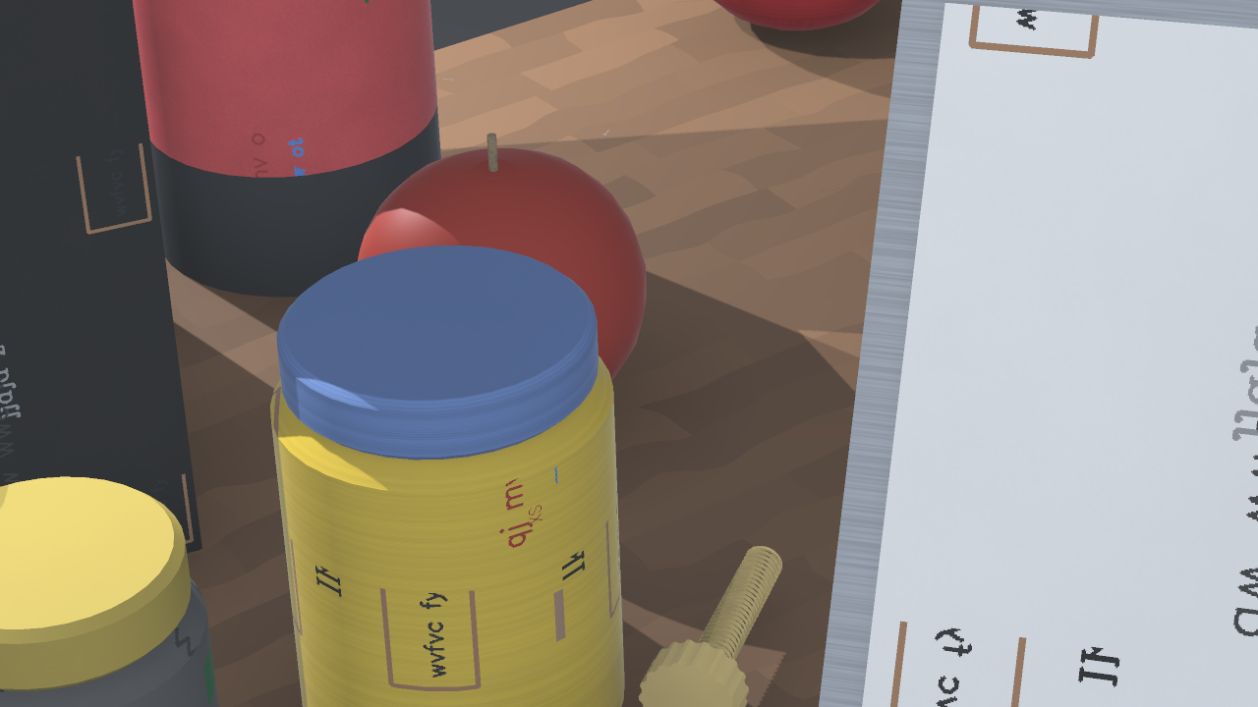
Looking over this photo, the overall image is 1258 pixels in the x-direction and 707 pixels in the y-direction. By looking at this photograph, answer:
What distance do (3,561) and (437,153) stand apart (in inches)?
12.88

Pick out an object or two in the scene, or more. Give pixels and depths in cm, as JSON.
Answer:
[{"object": "bolt", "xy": [717, 644], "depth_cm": 70.4}]

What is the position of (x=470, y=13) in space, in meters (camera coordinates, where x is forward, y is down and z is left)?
(2.591, -0.295, 0.138)

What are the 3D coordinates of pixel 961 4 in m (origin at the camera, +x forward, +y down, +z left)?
(0.613, -0.072, -0.068)

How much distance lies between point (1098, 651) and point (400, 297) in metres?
0.17

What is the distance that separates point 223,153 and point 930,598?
0.33 m

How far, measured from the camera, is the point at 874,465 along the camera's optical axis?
2.011ft

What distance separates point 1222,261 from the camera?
1.962 feet

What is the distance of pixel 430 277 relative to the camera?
670mm

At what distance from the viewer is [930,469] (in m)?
0.61

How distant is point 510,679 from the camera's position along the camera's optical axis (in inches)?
26.04

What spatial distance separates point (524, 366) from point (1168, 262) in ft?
0.45

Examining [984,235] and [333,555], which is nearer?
[984,235]

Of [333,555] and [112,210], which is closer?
[333,555]

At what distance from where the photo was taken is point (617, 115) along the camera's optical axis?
0.98m

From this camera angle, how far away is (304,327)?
65.3 centimetres

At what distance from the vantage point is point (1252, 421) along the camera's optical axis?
0.59 metres

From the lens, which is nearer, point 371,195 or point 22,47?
point 22,47
